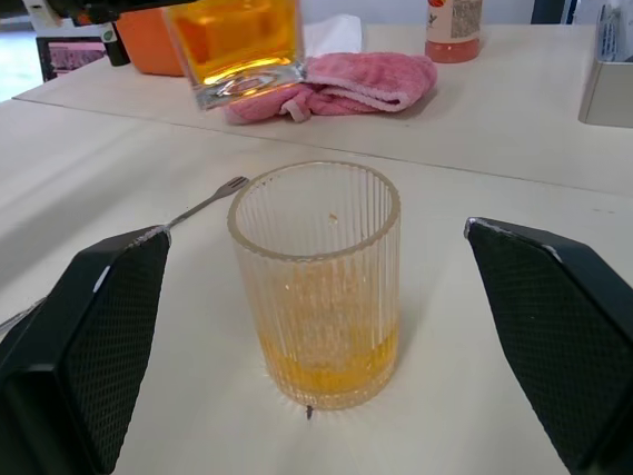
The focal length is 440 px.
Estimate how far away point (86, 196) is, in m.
0.40
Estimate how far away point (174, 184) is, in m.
0.40
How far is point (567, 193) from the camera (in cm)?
29.5
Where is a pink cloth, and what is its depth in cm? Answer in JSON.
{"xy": [347, 85], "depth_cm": 44.0}
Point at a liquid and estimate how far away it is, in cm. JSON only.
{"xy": [466, 49], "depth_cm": 51.6}
